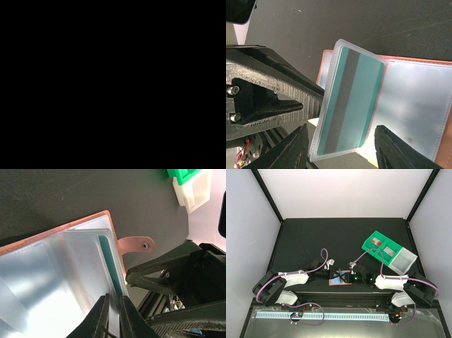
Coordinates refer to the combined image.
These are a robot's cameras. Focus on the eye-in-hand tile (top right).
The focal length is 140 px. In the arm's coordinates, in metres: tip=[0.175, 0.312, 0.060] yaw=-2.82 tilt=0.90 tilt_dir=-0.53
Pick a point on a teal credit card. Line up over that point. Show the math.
Teal credit card: at (365, 101)
Going straight down, the gripper lands at: (373, 126)
Error right in the picture ≈ 0.000 m
Error up in the picture ≈ 0.023 m
Picture right, in the arm's axes = (cos(yaw), sin(yaw)) = (cos(-2.82), sin(-2.82)) = (-0.949, -0.316)
Picture up, in the arm's axes = (-sin(yaw), cos(yaw)) = (0.316, -0.949)
Move = error right * picture right + error up * picture up = 0.000 * (-0.949, -0.316) + 0.023 * (0.316, -0.949) = (0.007, -0.022) m
Target = tip + move = (0.175, 0.312) + (0.007, -0.022) = (0.182, 0.290) m
Distance to move = sqrt(0.007^2 + (-0.022)^2) = 0.023 m
Lined up already (within 0.02 m)? 0.023 >= 0.02, so no
